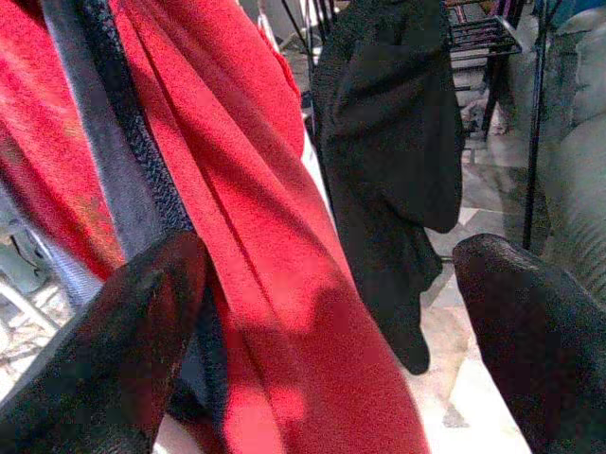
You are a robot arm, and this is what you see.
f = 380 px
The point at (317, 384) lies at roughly 10.8 centimetres from the camera.
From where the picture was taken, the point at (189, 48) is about 10.8 centimetres away.
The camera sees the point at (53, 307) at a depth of 111.0 centimetres.
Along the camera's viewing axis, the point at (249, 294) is 10.2 centimetres out.
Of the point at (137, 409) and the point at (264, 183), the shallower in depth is the point at (137, 409).
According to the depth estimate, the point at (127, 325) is 6.2 centimetres from the camera.
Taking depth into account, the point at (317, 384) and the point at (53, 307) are 125.7 centimetres apart.
